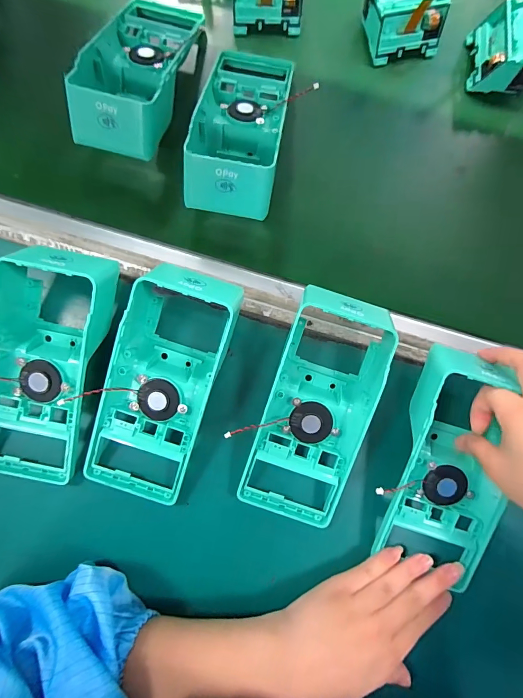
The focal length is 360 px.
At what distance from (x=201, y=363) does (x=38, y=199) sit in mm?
232

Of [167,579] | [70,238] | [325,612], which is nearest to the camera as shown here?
[325,612]

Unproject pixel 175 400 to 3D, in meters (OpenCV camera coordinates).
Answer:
(-0.071, 0.042, 0.293)

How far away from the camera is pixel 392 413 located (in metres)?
0.31

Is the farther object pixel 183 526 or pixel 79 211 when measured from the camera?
pixel 79 211

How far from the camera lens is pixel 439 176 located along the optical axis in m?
0.40

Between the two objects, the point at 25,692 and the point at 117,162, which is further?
the point at 117,162

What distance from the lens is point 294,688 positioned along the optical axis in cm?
23.2

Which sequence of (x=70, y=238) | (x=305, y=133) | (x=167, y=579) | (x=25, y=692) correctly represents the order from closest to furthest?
(x=25, y=692)
(x=167, y=579)
(x=70, y=238)
(x=305, y=133)

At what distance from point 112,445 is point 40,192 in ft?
0.84

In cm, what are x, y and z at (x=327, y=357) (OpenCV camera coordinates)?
(6.1, 0.7, 32.5)

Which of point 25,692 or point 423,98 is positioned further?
point 423,98

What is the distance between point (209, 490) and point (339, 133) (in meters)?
0.38

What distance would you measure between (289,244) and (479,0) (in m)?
0.39

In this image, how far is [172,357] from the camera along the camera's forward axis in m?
0.32

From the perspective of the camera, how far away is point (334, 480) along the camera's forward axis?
0.956 feet

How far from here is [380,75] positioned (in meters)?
0.39

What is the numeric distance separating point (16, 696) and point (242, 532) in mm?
163

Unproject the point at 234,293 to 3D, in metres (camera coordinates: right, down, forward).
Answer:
(-0.022, -0.045, 0.293)

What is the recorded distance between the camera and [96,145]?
1.103ft

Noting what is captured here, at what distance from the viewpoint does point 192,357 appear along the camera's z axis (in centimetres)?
31.3

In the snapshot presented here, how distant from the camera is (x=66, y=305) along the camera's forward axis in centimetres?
33.4

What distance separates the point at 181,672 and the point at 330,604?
0.360 ft
